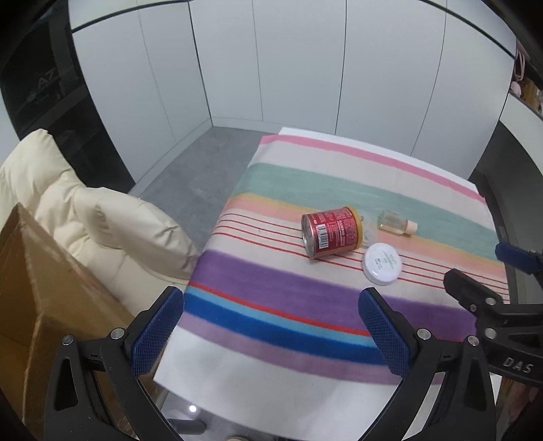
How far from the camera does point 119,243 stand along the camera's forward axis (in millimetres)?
301

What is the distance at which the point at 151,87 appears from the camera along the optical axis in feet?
2.648

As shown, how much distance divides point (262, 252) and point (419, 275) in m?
0.228

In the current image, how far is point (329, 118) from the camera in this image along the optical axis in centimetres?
107.5

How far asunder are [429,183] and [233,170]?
94.1 cm

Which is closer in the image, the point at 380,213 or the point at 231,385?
the point at 231,385

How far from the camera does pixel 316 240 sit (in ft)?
0.750

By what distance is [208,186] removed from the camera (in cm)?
103.0

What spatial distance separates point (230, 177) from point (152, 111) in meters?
0.621

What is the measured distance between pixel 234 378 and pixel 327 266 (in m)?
0.178

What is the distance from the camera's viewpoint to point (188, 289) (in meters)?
0.251

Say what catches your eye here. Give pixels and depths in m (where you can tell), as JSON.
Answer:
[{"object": "cream cushion", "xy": [102, 217], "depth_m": 0.265}, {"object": "red can", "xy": [331, 233], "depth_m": 0.228}, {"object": "round white jar", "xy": [382, 264], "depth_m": 0.238}, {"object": "striped cloth", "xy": [288, 295], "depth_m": 0.239}, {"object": "small glass bottle", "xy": [395, 223]}, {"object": "cardboard box", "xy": [41, 305]}]

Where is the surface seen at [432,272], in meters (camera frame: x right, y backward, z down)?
(0.239, -0.234, 0.064)

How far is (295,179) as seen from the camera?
351 mm

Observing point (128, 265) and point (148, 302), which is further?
point (128, 265)

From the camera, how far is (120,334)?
2.34 inches

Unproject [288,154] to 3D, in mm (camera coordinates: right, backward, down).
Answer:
(38, -394, -147)

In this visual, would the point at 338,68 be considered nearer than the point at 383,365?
No
